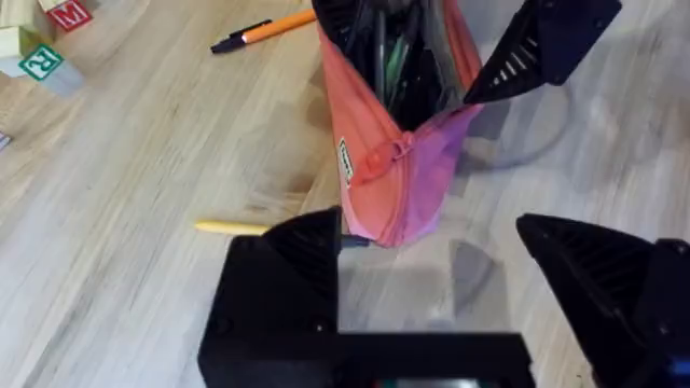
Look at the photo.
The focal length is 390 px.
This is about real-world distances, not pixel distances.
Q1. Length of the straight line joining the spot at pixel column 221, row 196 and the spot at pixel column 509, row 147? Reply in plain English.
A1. ~26.1cm

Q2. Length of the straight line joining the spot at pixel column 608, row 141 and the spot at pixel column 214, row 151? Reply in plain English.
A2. ~35.8cm

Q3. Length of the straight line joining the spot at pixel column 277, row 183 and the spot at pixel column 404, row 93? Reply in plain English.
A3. ~13.4cm

